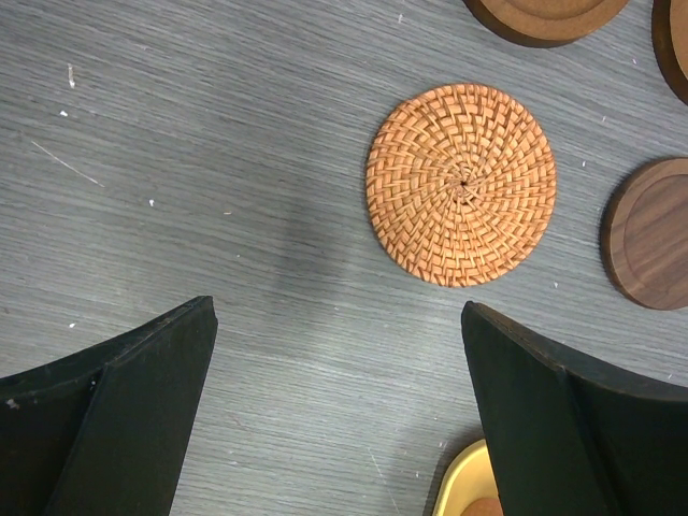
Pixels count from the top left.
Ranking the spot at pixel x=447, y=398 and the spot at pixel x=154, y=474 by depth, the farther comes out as the spot at pixel x=447, y=398.
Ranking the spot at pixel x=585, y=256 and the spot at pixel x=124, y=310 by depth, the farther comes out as the spot at pixel x=585, y=256.
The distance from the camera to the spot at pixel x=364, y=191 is 22.0 cm.
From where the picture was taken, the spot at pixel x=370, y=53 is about 21.3 cm away.
